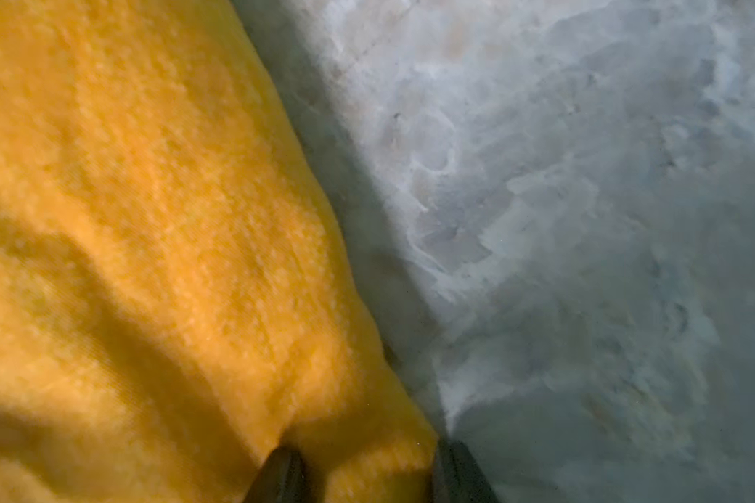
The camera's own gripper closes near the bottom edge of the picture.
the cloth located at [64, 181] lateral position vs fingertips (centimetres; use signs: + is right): -5.1
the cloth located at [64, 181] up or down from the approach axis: up
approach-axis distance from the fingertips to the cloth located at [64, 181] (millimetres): 15
